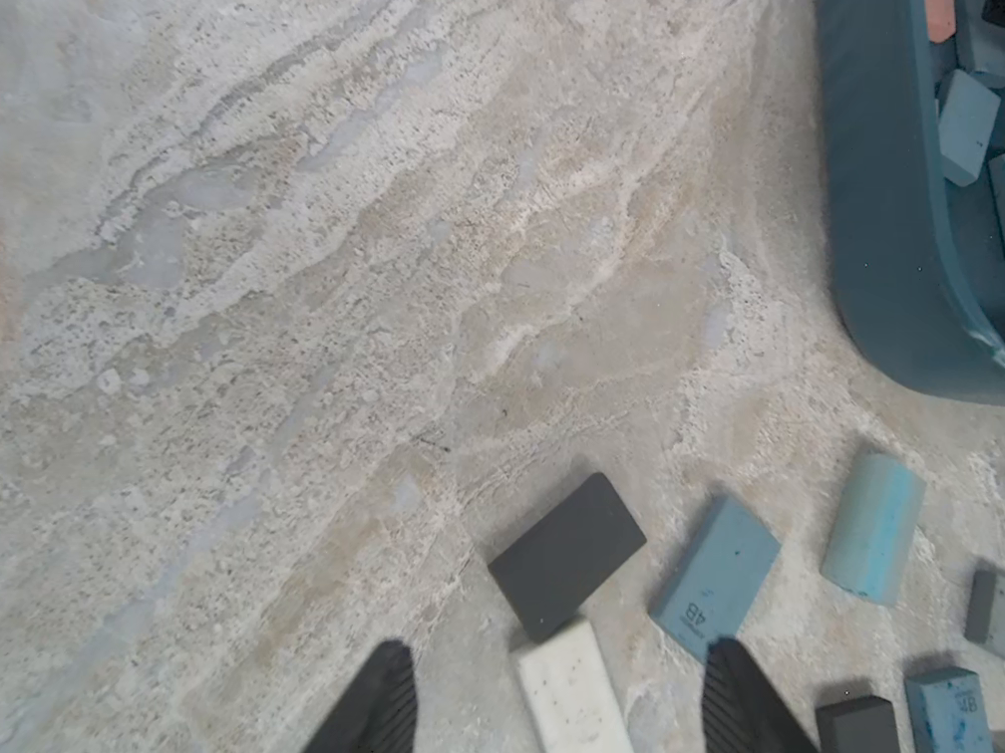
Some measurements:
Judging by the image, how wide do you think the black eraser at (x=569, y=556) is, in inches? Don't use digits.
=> one inch
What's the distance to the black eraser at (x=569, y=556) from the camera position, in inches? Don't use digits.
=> eight inches
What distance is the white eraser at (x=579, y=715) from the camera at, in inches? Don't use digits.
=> eight inches
